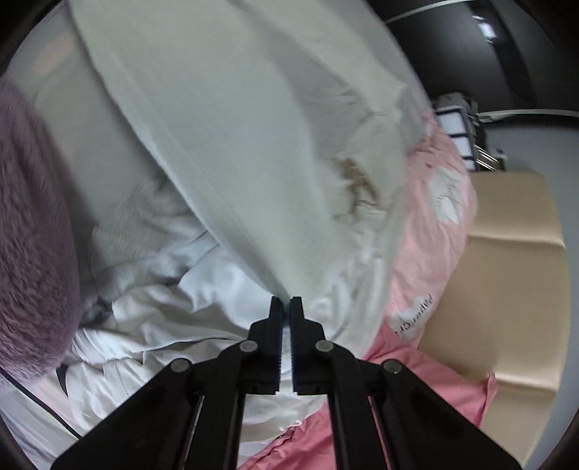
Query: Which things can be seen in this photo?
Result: A black gripper, rumpled white and grey fabric, pink fabric with a pattern, a fuzzy purplish-grey item and a beige padded panel are in view.
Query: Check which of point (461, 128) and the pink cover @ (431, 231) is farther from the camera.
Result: point (461, 128)
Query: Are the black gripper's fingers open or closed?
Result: Closed or nearly closed
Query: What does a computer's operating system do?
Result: It manages the computer's hardware and lets other programs run.
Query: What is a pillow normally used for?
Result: A pillow is normally used to support the head while resting or sleeping.
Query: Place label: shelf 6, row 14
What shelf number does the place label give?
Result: Shelf 6
